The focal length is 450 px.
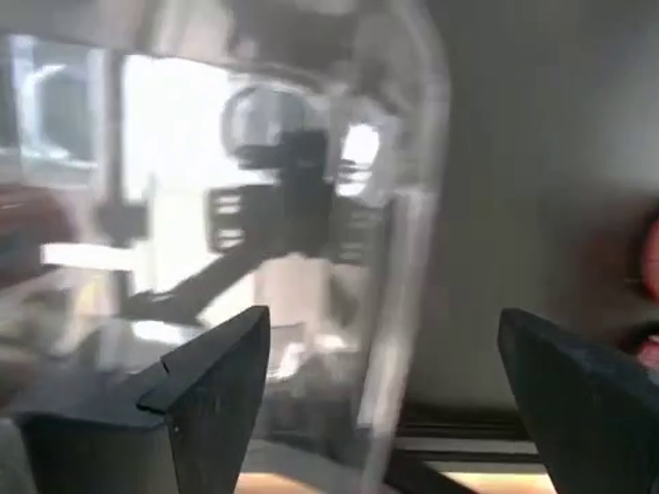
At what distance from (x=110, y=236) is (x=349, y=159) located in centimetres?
11.6

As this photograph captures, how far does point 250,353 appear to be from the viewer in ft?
0.30

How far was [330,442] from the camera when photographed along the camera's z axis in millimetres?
216

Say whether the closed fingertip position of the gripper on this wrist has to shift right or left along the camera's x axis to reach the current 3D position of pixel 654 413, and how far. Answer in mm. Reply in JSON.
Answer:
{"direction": "right", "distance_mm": 30}

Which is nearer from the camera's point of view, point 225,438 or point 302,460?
point 225,438

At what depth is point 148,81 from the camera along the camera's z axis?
0.19 metres

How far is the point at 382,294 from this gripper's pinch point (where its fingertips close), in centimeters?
11.5

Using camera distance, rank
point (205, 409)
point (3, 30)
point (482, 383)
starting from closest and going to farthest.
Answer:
point (205, 409) → point (3, 30) → point (482, 383)

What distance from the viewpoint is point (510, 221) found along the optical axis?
0.22m

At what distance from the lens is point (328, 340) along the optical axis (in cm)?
22.6

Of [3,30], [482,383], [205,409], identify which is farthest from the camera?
[482,383]

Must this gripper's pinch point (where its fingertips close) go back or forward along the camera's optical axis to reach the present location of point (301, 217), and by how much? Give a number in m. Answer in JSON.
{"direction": "forward", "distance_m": 0.103}

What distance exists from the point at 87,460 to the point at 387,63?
0.19 meters

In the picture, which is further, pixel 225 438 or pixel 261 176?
pixel 261 176

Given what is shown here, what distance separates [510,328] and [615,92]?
0.582 feet

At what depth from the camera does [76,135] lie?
0.20 m

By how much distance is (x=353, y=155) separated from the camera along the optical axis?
0.21 m

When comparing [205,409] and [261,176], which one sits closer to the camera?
[205,409]

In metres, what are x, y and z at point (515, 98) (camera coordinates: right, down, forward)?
(0.088, -0.071, 0.208)

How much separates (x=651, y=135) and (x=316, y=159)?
16.8 cm

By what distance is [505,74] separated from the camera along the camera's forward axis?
0.674 feet

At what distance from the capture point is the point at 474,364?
235 mm

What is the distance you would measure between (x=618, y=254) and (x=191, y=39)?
0.23 meters

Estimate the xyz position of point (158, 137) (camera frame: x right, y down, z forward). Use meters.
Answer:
(-0.076, -0.048, 0.199)

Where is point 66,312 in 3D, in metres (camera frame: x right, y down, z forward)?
(-0.124, 0.031, 0.213)

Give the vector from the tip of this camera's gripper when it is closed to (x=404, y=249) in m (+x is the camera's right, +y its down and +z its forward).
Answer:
(0.023, -0.019, 0.110)

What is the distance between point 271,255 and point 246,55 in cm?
9.0
